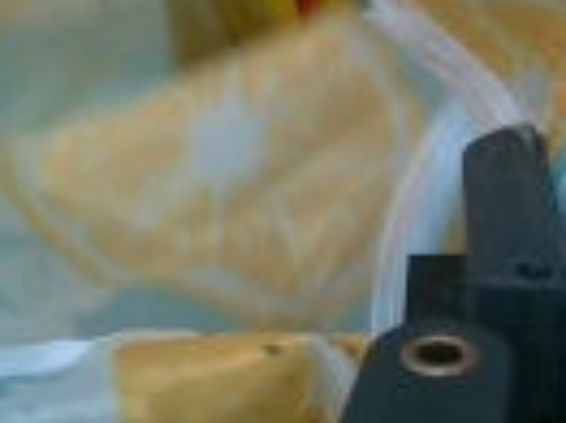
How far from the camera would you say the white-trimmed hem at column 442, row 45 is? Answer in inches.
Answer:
5 in
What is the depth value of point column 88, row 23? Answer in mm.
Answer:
195 mm
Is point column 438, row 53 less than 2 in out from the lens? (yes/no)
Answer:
no
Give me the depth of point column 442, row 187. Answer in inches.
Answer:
5 in
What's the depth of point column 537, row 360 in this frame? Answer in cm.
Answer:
8 cm
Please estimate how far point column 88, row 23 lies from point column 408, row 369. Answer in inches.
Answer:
6 in
